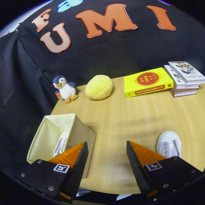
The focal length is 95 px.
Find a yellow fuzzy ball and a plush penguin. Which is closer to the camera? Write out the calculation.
Yellow fuzzy ball: at (99, 87), depth ~ 49.0 cm
Plush penguin: at (65, 88), depth ~ 61.4 cm
Depths: 49.0 < 61.4
Closer: yellow fuzzy ball
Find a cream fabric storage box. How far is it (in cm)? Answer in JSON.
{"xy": [48, 132], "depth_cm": 35.8}
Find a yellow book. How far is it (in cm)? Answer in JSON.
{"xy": [147, 82], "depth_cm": 45.1}
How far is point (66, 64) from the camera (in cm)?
75.4
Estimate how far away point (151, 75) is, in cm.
46.8
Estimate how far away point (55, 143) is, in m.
0.37
